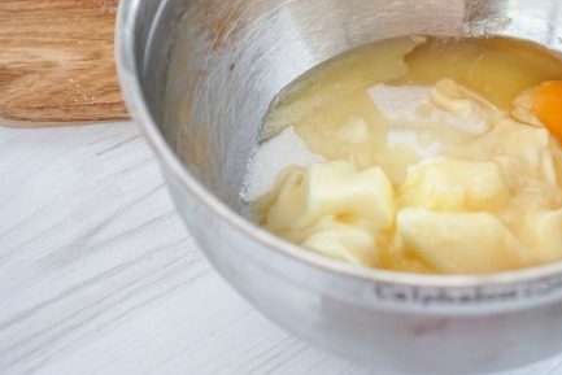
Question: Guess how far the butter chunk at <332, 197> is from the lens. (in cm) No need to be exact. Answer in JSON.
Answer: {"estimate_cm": 55}

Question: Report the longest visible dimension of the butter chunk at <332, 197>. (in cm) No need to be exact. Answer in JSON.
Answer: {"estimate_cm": 4}

